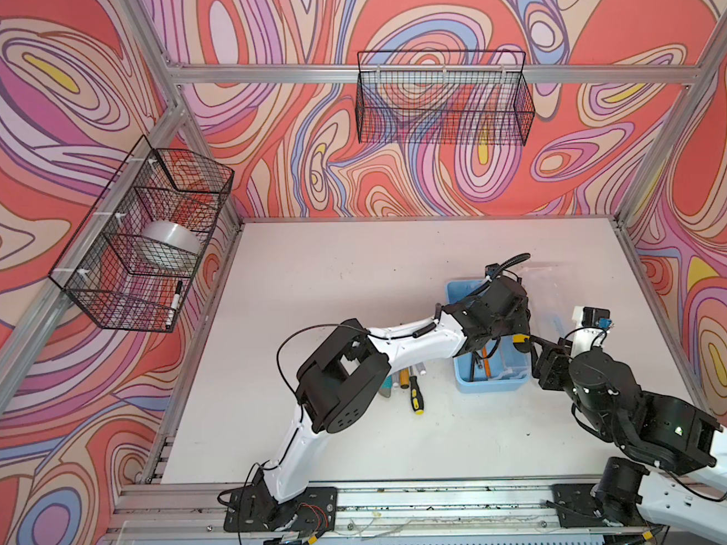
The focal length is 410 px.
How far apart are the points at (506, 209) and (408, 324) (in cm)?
77.1
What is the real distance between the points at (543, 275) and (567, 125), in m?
0.41
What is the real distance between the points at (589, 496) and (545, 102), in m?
0.87
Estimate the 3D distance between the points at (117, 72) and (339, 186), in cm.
56.4
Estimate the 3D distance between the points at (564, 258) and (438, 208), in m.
0.40
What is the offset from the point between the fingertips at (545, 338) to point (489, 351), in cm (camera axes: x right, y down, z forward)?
-8.6, 4.1, 7.3
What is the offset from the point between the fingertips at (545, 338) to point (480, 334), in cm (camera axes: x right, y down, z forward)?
-12.3, -1.5, -3.9
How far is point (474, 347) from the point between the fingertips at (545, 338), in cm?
14.0
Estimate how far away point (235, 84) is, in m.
0.95
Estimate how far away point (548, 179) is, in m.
1.18
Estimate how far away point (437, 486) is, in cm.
77.7
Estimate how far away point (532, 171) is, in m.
1.17
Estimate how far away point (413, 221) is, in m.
1.27
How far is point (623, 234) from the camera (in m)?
1.27
